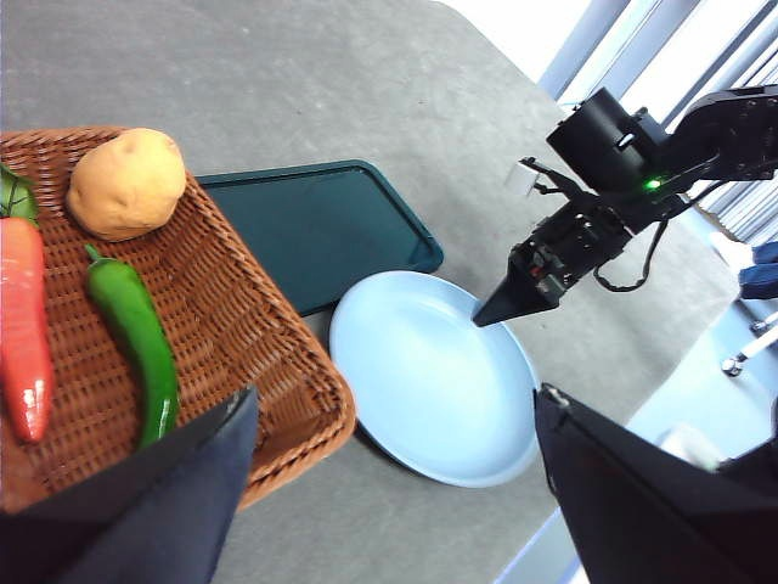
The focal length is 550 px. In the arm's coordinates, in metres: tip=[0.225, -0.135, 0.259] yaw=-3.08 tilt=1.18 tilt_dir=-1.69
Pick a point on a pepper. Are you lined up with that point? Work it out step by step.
Pepper: pixel (137, 335)
Spot straight below the gripper: below the image
Offset right in the image ≈ -0.089 m
Offset up in the image ≈ 0.150 m
Image right, in the arm's axes = (cos(yaw), sin(yaw)) = (cos(-3.08), sin(-3.08)) = (-0.998, -0.062)
Image up, in the arm's axes = (-sin(yaw), cos(yaw)) = (0.062, -0.998)
Move = offset right × image right + offset up × image up = -0.089 × (-0.998, -0.062) + 0.150 × (0.062, -0.998) = (0.098, -0.144) m
Goal = tip + move = (0.225, -0.135) + (0.098, -0.144) = (0.323, -0.279) m
Distance to move = √(0.098² + (-0.144)²) = 0.174 m
Lined up (within 0.02 m)? 0.174 ≥ 0.02, so no
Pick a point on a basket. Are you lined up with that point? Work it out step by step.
Basket: pixel (261, 353)
Spot straight below the gripper: below the image
Offset right in the image ≈ -0.012 m
Offset up in the image ≈ 0.166 m
Image right, in the arm's axes = (cos(yaw), sin(yaw)) = (cos(-3.08), sin(-3.08)) = (-0.998, -0.062)
Image up, in the arm's axes = (-sin(yaw), cos(yaw)) = (0.062, -0.998)
Move = offset right × image right + offset up × image up = -0.012 × (-0.998, -0.062) + 0.166 × (0.062, -0.998) = (0.022, -0.165) m
Goal = tip + move = (0.225, -0.135) + (0.022, -0.165) = (0.247, -0.300) m
Distance to move = √(0.022² + (-0.165)²) = 0.166 m
Lined up (within 0.02 m)? 0.166 ≥ 0.02, so no
